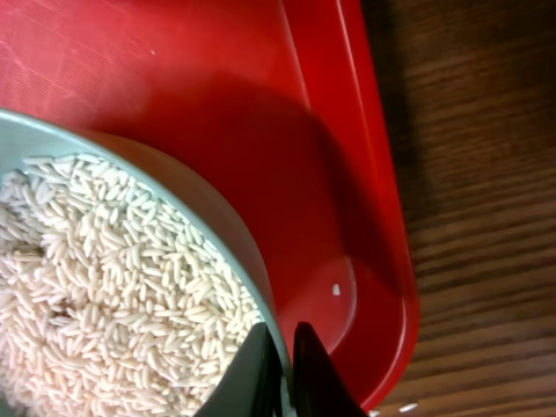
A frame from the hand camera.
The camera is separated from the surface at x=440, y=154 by 10.3cm.
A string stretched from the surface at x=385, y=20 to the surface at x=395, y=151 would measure 3.4cm.
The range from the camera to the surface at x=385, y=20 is 9.5cm.
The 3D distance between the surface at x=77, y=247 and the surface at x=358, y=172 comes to 8.7cm.
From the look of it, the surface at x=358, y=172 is 9.4cm from the camera.
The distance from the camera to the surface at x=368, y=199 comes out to 9.4cm.
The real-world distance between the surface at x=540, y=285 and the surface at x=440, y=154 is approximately 5.4cm.
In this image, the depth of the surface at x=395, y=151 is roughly 10.4cm.
